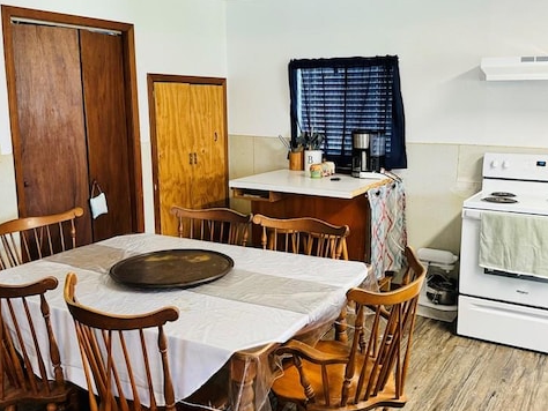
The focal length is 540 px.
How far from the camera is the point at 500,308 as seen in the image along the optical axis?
326cm

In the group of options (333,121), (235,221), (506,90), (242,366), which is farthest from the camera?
(333,121)

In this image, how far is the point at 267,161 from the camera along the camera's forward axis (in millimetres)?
4692

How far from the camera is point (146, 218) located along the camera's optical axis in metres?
4.07

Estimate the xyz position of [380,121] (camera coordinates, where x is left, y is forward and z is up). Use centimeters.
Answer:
(-82, 408, 64)

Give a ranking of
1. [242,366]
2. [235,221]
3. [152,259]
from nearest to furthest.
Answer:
1. [242,366]
2. [152,259]
3. [235,221]

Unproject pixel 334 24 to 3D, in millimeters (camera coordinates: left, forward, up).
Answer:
(-474, 4164, 1413)

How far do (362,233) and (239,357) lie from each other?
2110 millimetres

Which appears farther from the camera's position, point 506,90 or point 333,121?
point 333,121

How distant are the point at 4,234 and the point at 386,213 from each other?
235 cm

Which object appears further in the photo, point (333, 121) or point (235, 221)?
point (333, 121)

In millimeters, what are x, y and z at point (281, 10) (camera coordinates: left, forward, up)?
(-62, 4385, 1598)

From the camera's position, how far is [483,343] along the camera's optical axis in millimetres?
3329

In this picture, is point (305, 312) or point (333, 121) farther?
point (333, 121)

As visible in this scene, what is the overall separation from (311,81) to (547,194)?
77.0 inches

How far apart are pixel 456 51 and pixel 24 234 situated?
9.95 ft

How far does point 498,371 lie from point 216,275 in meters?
1.79

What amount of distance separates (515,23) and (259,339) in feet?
9.60

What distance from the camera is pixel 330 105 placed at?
4.30 m

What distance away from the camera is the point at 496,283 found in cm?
322

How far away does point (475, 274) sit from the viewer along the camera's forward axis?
327cm

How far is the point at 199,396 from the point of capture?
1850mm

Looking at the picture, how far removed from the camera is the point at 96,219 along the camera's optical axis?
376 cm
